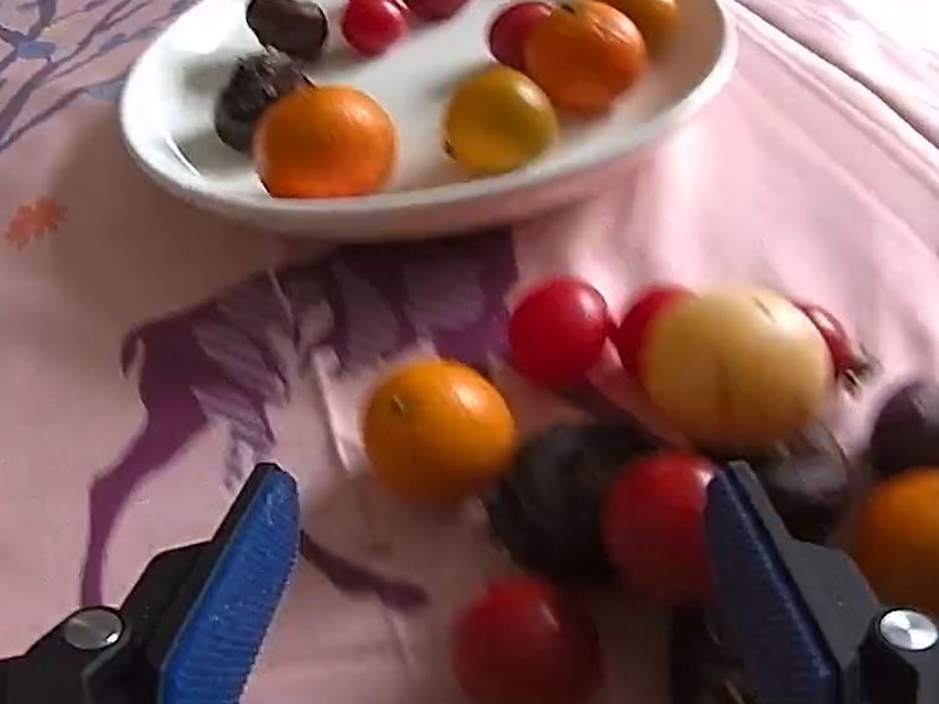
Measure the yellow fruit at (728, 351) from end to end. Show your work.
Actual span ≈ 3.6 cm
Opposite edges: (699, 293), (774, 444)
Apparent span = √((774 - 699)² + (444 - 293)²) = 169 px
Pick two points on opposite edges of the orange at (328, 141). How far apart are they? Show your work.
Actual span ≈ 4.6 cm
Opposite edges: (255, 141), (396, 141)
Apparent span = 396 - 255 = 141 px
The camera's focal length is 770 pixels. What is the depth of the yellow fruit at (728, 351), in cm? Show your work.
Distance from the camera = focal length × actual span / apparent span = 770 × 3.6 / 169 = 16.4 cm
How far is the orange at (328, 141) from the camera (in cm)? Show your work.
Distance from the camera = focal length × actual span / apparent span = 770 × 4.6 / 141 = 25.1 cm
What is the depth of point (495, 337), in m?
0.232
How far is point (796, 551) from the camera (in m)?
0.091
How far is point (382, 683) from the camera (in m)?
0.159
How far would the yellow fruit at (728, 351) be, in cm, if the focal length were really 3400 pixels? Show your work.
Distance from the camera = focal length × actual span / apparent span = 3400 × 3.6 / 169 = 72.4 cm
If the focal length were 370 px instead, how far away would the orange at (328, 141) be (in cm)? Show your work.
Distance from the camera = focal length × actual span / apparent span = 370 × 4.6 / 141 = 12.1 cm
